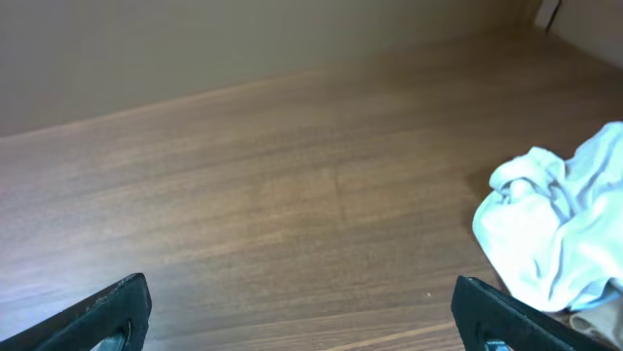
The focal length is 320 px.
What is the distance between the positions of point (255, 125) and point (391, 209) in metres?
0.271

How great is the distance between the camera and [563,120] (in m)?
0.423

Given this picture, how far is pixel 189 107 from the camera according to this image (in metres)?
0.595

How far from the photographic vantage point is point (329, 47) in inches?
23.89

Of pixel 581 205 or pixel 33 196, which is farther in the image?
pixel 33 196

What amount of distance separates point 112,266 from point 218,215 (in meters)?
0.131

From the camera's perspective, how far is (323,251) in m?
0.336

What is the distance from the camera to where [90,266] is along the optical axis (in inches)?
14.40

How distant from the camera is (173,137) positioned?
53.0 centimetres

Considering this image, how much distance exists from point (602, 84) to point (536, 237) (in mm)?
348

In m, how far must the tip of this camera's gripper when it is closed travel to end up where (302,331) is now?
0.214

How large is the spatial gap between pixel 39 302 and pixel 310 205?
31.6cm

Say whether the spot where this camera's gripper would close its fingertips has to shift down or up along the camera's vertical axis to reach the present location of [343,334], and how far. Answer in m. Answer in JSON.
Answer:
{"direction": "down", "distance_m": 0.105}

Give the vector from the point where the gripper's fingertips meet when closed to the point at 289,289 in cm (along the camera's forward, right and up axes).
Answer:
(21.6, -1.8, -7.8)

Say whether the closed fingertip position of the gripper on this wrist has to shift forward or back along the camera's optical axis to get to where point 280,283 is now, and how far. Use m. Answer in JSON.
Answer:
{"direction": "forward", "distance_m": 0.222}

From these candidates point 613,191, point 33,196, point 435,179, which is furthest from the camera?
point 33,196

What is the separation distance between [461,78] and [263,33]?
0.355m

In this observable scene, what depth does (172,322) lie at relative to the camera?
30.4 cm

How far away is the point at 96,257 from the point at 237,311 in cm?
20.0

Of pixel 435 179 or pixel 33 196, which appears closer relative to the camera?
pixel 435 179

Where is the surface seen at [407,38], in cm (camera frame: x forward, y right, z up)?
(62.1, 19.6, 26.9)

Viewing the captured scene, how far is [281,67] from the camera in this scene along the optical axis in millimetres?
620

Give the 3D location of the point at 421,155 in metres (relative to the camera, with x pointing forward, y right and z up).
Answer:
(0.415, 0.148, 0.025)

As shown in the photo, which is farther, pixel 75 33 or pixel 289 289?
pixel 75 33

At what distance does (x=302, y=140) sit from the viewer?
47.3 centimetres

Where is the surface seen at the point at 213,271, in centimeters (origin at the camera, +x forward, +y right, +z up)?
(33.8, -10.1, -10.4)

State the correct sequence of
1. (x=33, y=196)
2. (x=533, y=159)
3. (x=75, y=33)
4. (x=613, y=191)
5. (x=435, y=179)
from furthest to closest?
(x=75, y=33)
(x=33, y=196)
(x=435, y=179)
(x=533, y=159)
(x=613, y=191)
